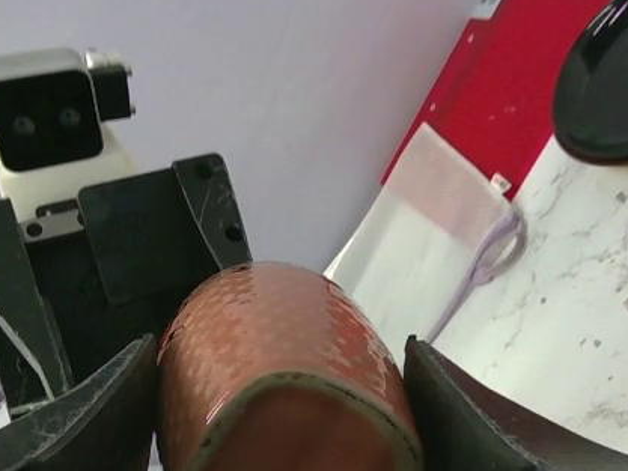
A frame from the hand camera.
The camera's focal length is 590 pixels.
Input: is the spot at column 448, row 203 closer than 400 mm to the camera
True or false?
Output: false
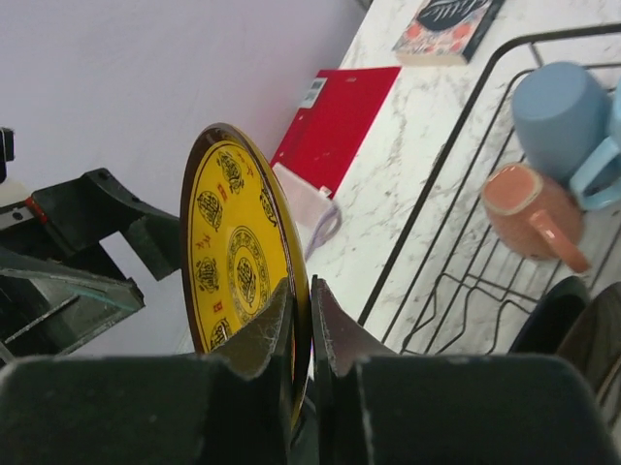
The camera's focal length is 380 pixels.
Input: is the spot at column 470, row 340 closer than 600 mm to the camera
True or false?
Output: true
